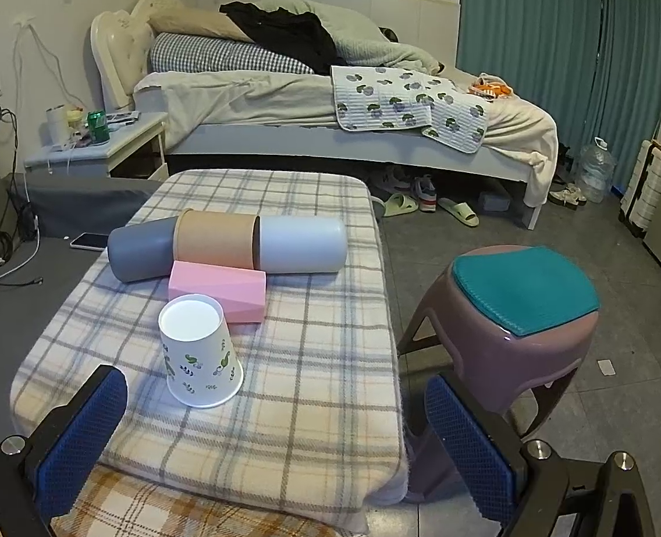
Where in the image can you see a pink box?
(218, 289)

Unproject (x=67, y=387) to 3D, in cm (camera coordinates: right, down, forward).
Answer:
(-25.4, 12.0, 26.9)

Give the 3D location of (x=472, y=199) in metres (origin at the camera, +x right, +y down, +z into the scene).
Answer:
(0.771, -0.360, 1.800)

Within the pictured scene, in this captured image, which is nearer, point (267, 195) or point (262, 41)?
point (267, 195)

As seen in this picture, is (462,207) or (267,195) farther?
(462,207)

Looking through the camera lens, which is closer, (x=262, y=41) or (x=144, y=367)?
(x=144, y=367)

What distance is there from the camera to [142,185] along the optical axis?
0.777 meters

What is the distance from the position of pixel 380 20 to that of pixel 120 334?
9.517ft

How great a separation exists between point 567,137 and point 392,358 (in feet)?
11.806

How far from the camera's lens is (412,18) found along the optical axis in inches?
90.46

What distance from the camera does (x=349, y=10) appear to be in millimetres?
1786

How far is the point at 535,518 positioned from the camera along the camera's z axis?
0.153ft

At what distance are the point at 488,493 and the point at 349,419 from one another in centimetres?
24.1

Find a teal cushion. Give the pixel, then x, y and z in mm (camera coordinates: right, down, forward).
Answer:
(511, 318), at (268, 72, 478)

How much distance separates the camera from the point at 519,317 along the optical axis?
48.1 centimetres

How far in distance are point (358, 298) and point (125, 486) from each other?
31.3 centimetres

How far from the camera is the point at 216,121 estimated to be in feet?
4.495

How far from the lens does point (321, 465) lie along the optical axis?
0.839 feet

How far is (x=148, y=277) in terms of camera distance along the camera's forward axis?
0.398 metres
